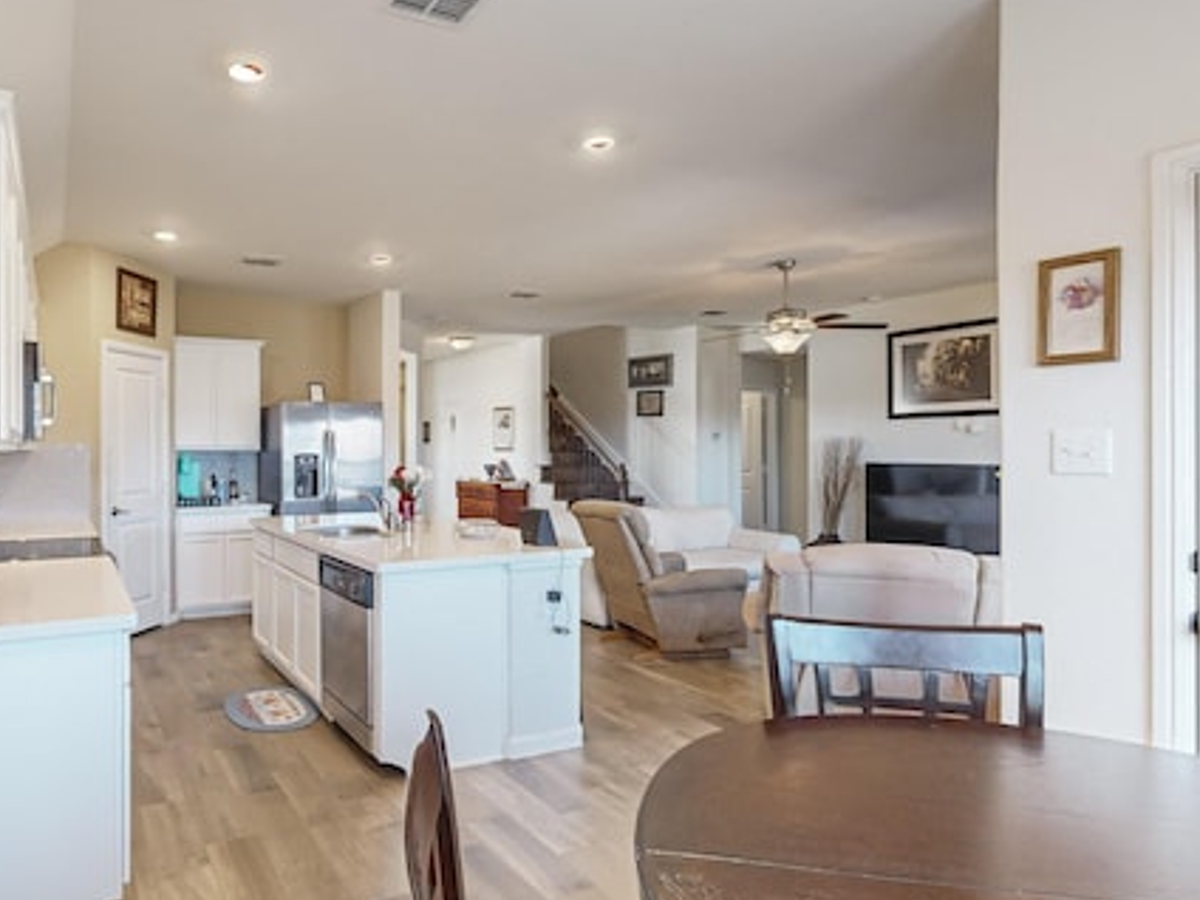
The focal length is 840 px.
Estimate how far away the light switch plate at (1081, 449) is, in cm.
225.2
